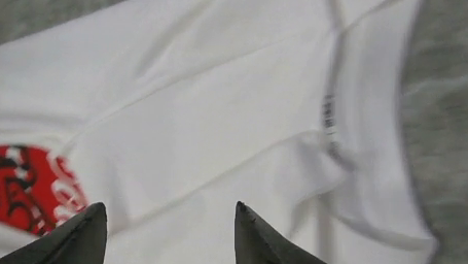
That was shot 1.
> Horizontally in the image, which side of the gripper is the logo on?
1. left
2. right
1.
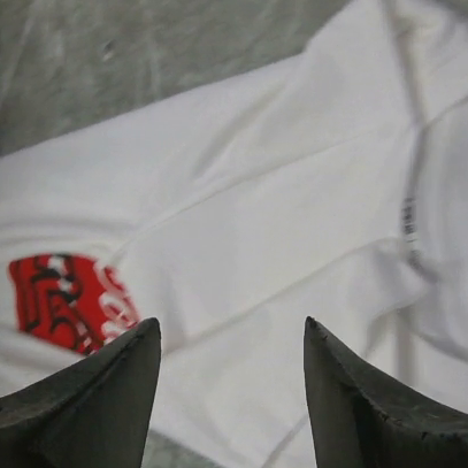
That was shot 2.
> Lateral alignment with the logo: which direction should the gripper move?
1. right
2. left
2.
